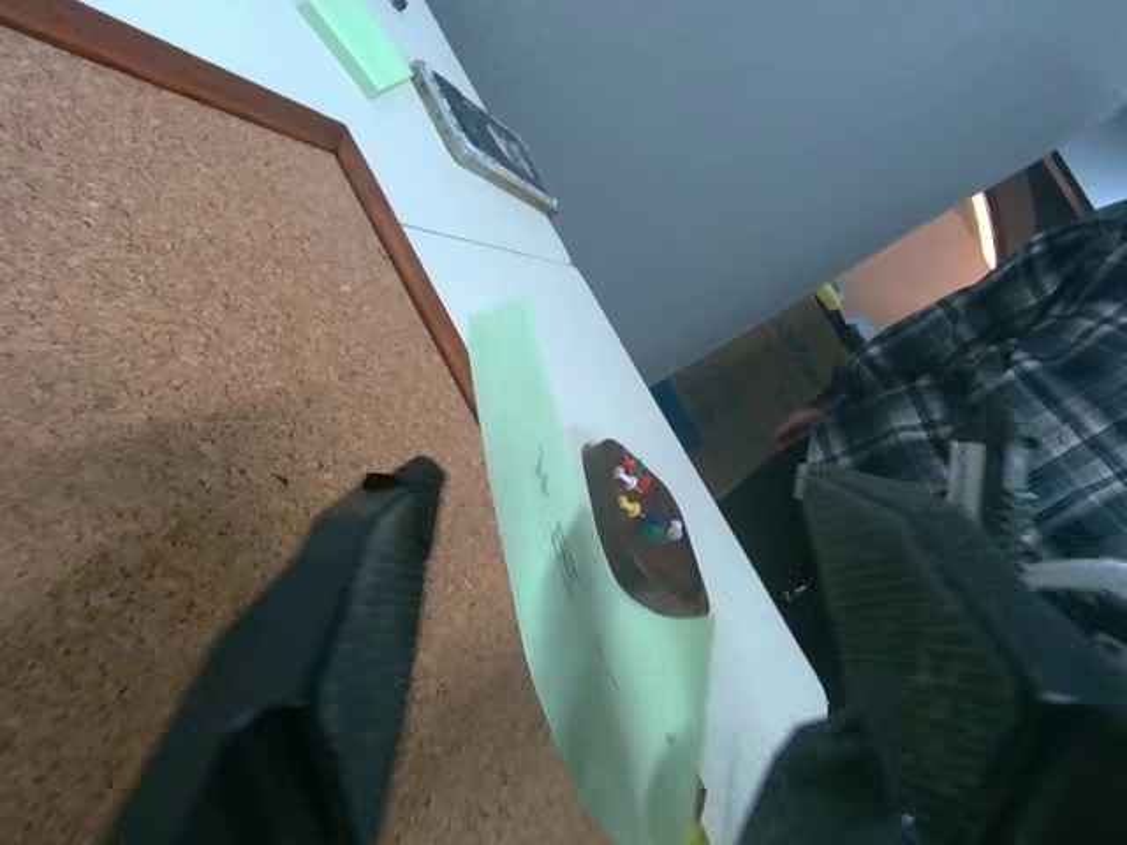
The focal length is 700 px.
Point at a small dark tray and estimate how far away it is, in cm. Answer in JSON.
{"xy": [678, 581], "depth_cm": 35.8}
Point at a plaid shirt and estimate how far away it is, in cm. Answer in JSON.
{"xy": [1006, 389], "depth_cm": 67.2}
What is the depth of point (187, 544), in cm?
13.2
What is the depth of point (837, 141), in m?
0.647
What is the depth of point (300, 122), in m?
0.256
